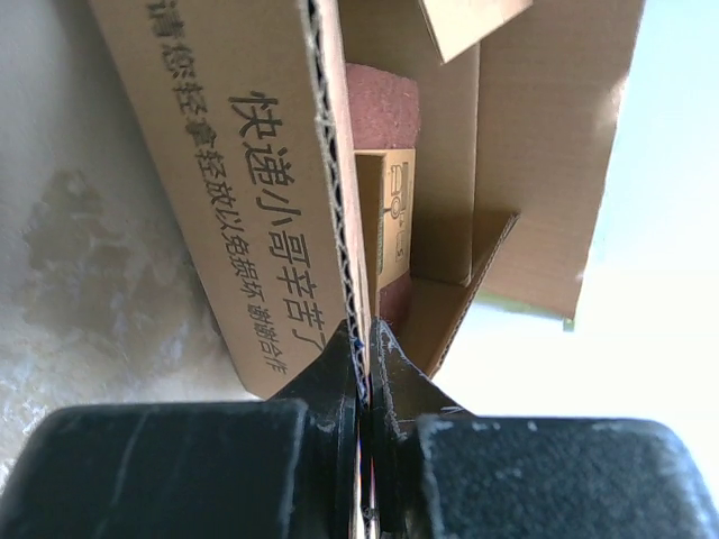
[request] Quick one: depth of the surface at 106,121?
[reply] 16.9 centimetres
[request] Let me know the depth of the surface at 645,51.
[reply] 53.4 centimetres
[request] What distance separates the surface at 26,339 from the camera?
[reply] 15.3 centimetres
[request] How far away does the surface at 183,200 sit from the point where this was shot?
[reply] 16.7 centimetres
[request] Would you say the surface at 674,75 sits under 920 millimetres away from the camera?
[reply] yes
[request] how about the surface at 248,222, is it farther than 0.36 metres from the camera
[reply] no
